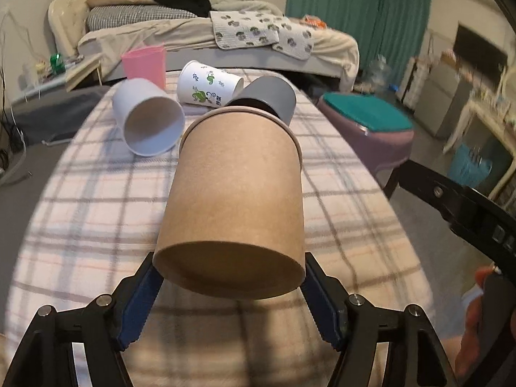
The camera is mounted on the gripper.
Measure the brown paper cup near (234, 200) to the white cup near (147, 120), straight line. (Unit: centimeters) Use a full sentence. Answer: The distance from the brown paper cup near (234, 200) to the white cup near (147, 120) is 20.5 centimeters.
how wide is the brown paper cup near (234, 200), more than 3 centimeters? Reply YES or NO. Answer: YES
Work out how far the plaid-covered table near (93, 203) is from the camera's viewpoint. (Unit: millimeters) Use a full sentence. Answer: The camera is separated from the plaid-covered table near (93, 203) by 190 millimeters.
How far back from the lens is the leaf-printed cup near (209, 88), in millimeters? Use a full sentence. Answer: The leaf-printed cup near (209, 88) sits 279 millimeters from the camera.
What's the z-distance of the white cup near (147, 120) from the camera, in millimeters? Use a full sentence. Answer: From where the picture was taken, the white cup near (147, 120) is about 238 millimeters away.
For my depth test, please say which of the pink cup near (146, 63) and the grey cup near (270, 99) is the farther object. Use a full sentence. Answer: Of the two, the pink cup near (146, 63) and the grey cup near (270, 99), the farther is the pink cup.
